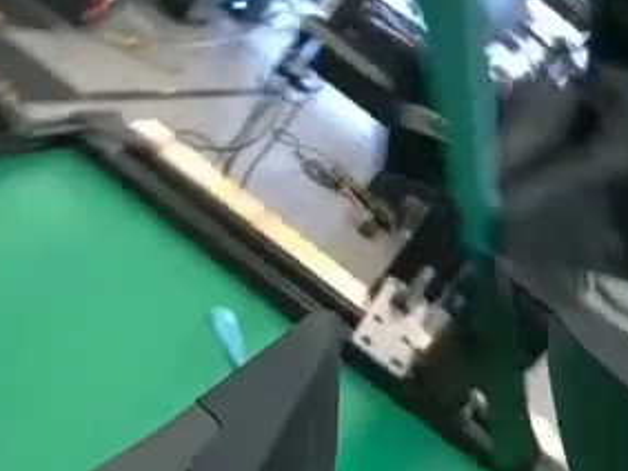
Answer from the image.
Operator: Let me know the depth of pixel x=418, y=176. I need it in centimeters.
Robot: 30.6 centimeters
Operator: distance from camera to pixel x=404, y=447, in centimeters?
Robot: 53.5 centimeters
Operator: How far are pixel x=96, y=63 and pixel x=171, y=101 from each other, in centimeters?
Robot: 36.1 centimeters
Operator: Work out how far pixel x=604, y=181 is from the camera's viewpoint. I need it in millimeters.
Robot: 218 millimeters
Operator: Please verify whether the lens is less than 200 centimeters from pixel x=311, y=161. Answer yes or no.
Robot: no
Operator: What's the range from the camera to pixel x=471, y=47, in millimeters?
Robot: 169 millimeters
